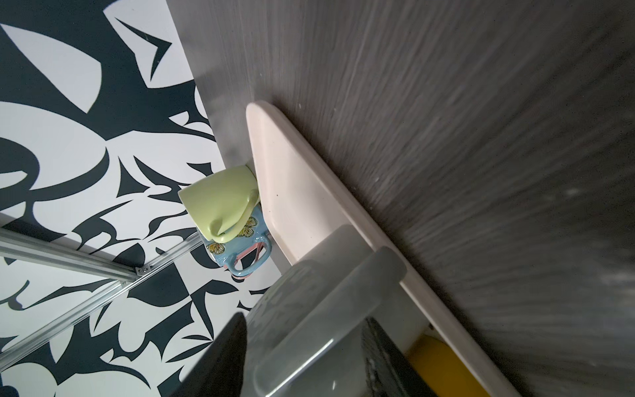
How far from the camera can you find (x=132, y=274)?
2.336ft

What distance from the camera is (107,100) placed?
351mm

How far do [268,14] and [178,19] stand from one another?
228 mm

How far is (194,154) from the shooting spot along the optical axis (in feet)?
1.759

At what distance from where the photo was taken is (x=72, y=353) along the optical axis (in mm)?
672

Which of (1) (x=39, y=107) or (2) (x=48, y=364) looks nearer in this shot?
(1) (x=39, y=107)

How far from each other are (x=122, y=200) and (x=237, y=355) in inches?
23.21

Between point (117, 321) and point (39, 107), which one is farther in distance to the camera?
point (117, 321)

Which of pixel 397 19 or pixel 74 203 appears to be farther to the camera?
pixel 74 203

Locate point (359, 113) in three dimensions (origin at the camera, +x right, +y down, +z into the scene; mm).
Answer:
(25, -36, 99)

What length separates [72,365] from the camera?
2.168 ft

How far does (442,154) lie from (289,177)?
0.147m

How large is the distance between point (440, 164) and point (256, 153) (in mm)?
177

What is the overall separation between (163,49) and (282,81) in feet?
1.056

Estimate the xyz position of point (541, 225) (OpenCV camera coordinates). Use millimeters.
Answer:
(67, 7, 63)

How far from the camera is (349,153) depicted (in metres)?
0.120

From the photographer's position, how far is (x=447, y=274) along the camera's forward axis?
10.3cm

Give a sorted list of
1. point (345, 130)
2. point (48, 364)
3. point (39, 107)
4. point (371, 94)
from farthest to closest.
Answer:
point (48, 364) > point (39, 107) > point (345, 130) > point (371, 94)

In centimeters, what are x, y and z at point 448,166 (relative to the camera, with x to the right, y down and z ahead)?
(5.0, -1.1, 7.7)

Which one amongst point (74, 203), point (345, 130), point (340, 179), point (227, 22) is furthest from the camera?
point (74, 203)

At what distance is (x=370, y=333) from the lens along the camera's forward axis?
3.28 inches

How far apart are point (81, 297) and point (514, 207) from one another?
995mm

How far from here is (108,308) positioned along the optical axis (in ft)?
2.385
